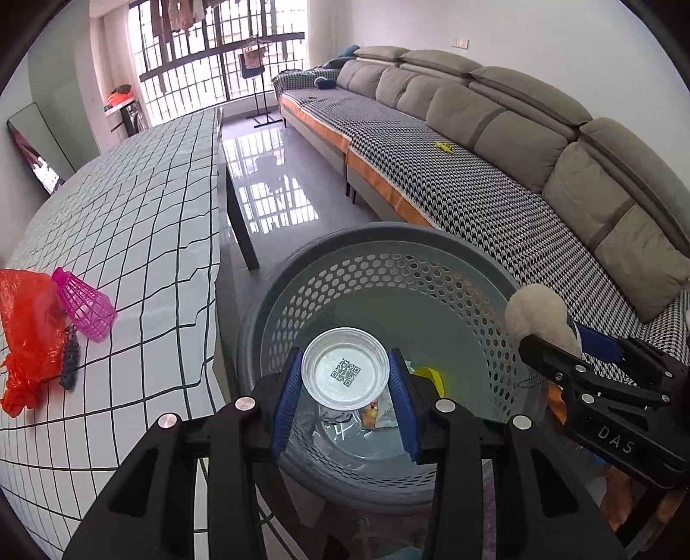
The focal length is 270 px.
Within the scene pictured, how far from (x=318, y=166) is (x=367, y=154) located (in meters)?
0.952

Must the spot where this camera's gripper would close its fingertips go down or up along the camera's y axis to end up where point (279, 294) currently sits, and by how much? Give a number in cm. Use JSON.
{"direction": "up", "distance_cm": 3.0}

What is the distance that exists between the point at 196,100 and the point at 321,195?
287.3cm

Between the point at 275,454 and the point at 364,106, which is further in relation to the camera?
the point at 364,106

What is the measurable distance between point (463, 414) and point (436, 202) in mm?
792

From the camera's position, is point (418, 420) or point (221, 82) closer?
point (418, 420)

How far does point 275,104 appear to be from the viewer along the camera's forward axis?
9.396 feet

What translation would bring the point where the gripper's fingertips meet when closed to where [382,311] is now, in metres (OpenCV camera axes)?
(0.048, -0.004, 0.220)

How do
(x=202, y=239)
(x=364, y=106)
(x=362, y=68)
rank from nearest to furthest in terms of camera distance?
(x=202, y=239)
(x=364, y=106)
(x=362, y=68)

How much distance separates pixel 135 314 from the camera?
0.173 m

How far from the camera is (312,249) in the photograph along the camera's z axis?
0.248 m

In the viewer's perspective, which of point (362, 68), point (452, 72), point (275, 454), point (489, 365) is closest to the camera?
point (275, 454)

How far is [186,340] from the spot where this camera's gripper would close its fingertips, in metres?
0.116

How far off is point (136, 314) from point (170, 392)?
86 millimetres

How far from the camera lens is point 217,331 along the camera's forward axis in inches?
5.87

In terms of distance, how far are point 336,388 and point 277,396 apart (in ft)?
0.132

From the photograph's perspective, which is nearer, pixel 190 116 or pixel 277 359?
pixel 277 359

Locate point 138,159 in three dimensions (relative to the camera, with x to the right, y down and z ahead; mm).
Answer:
(-484, -301, 416)

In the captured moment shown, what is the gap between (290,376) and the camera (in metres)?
0.097

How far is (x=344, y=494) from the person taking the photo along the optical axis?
4.88 inches

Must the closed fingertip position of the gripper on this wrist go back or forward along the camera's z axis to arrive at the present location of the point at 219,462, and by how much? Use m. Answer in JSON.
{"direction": "back", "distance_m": 0.081}

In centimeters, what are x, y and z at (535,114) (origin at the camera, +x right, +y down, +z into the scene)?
(91.0, -83.8, 81.0)

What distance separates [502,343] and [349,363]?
0.204 meters

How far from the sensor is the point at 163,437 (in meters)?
0.054

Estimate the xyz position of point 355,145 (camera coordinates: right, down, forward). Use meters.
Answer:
(0.041, -0.636, 1.057)

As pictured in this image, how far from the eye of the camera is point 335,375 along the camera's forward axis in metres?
0.121

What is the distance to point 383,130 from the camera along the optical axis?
3.713 ft
